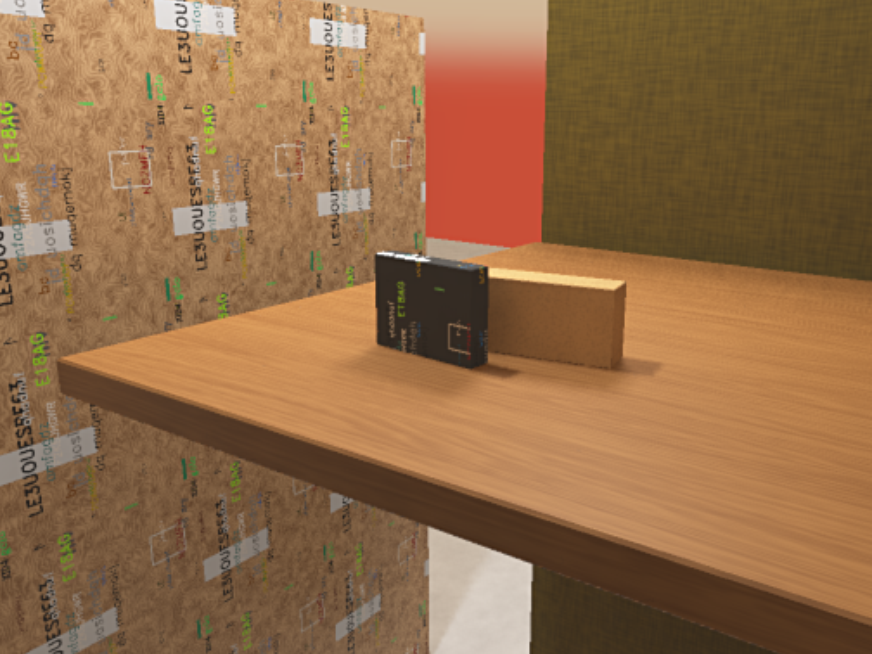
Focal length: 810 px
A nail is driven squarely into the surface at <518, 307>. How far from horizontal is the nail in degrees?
0
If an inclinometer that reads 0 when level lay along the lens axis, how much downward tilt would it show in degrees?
15
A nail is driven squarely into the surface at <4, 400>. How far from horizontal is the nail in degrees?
0
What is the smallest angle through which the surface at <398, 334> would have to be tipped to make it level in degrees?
90
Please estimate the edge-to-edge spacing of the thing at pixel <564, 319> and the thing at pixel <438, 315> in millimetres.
20
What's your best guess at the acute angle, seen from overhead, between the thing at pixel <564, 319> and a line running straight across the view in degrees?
28
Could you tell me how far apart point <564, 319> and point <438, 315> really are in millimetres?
96
